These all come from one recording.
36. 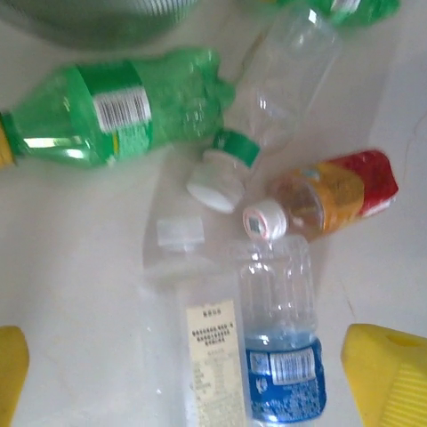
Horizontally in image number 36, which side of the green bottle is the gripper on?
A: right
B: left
A
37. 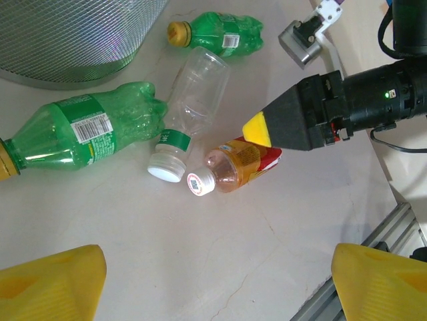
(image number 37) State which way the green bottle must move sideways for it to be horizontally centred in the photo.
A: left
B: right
B
